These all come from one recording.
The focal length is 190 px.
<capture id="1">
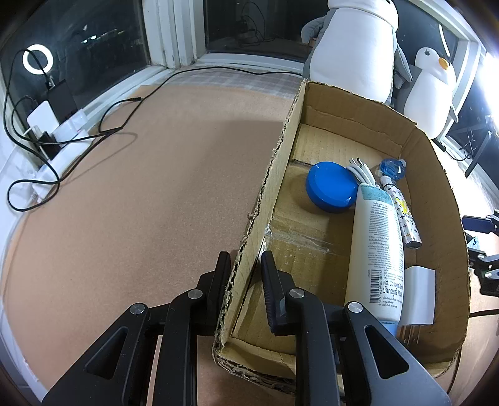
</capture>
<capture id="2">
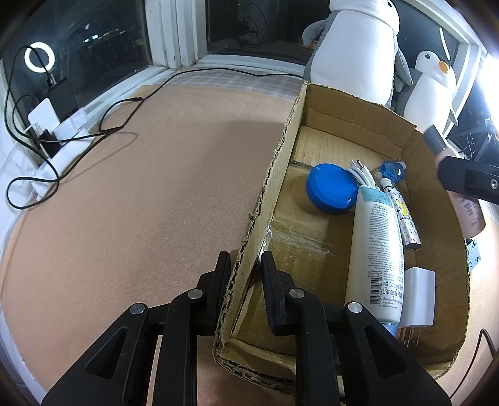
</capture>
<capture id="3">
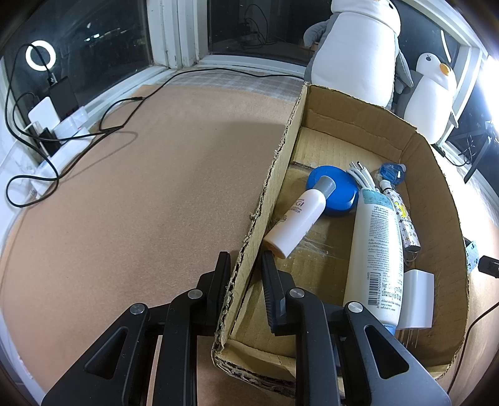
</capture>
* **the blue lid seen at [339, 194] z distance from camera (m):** 0.150
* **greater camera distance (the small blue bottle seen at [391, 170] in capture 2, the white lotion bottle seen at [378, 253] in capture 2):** small blue bottle
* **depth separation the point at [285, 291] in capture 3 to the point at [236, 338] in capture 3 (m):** 0.020
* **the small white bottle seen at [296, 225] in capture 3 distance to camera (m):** 0.122
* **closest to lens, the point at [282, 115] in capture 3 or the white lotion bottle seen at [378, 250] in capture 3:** white lotion bottle seen at [378, 250] in capture 3
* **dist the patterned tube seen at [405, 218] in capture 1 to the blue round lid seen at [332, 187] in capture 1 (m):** 0.076
